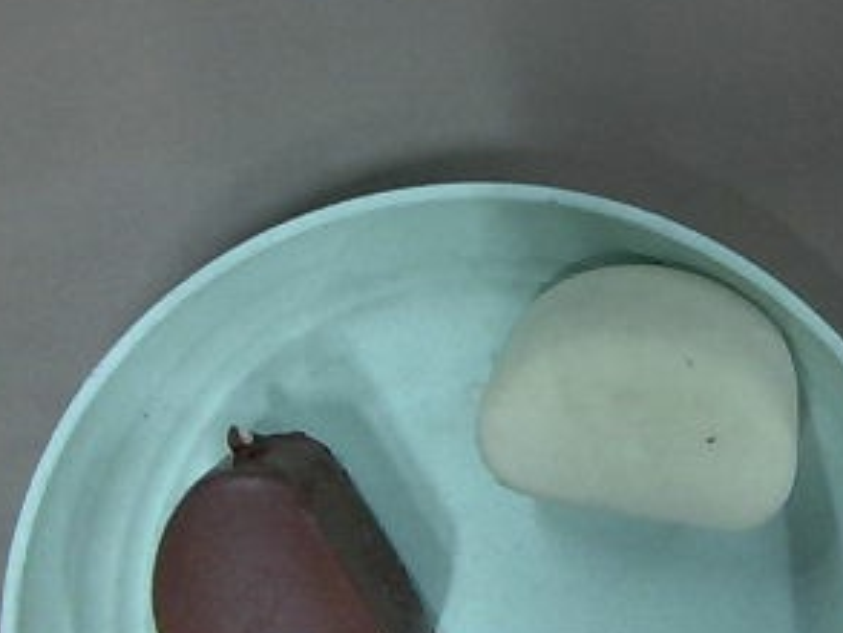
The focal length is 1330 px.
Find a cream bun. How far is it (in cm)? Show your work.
Position in the image: (640, 392)
Endpoints: (497, 361), (799, 422)
Size in the image = sqrt((799 - 497)**2 + (422 - 361)**2) = 308 px
Actual size ~ 5.9 cm
Depth = focal length * actual size / size in the image = 1330 * 5.9 / 308 = 25.5 cm
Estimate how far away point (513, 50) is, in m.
0.289
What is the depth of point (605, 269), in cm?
27.1
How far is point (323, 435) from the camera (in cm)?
28.9
